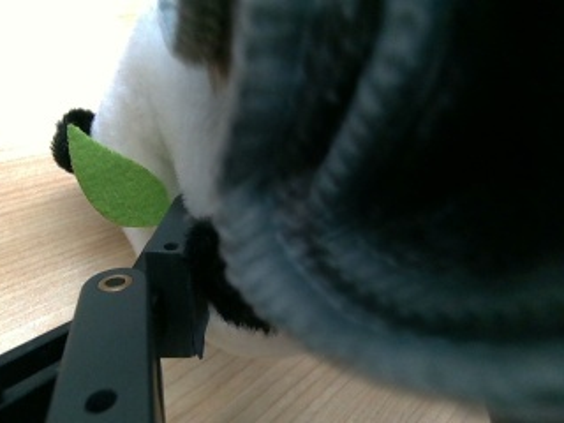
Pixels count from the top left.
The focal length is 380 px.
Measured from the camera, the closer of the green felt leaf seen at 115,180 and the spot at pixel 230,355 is the green felt leaf seen at 115,180.
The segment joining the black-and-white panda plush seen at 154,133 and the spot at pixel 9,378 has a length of 6.0cm.
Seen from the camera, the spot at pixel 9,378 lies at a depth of 6.3cm.
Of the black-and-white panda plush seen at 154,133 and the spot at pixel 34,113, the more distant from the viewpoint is the spot at pixel 34,113.
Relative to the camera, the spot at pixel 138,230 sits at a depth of 12.0cm.
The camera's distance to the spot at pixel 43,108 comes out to 18.0cm.
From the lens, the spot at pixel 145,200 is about 10.9cm away.
